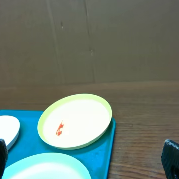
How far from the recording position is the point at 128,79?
0.622m

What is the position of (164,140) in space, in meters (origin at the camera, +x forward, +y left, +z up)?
(0.333, -0.153, -0.103)

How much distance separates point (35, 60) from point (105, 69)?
30.5cm

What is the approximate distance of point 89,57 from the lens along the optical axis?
62.4cm

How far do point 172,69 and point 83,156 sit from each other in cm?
43.7

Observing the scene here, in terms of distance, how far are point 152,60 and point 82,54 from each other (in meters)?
0.253

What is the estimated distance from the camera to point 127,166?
0.947 feet

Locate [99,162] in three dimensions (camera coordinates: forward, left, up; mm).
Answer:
(300, -19, -136)

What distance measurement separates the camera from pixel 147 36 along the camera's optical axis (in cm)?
54.3

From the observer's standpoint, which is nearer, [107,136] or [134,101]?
[107,136]

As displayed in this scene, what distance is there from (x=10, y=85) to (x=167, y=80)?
69.3cm

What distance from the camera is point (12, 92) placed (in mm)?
693

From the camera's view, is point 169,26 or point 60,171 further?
point 169,26

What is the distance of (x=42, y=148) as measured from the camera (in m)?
0.355

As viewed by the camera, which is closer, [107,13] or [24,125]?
[24,125]

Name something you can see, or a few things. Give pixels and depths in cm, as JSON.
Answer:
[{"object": "yellow-green plate", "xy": [74, 121], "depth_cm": 41.6}]

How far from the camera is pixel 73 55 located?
0.636 metres

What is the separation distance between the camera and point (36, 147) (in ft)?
1.184
